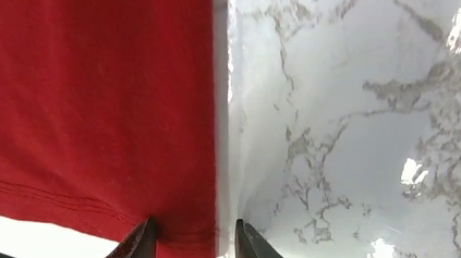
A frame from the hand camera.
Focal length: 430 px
How far are the pincers' tips from the red cloth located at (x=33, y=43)?
=> 85 mm.
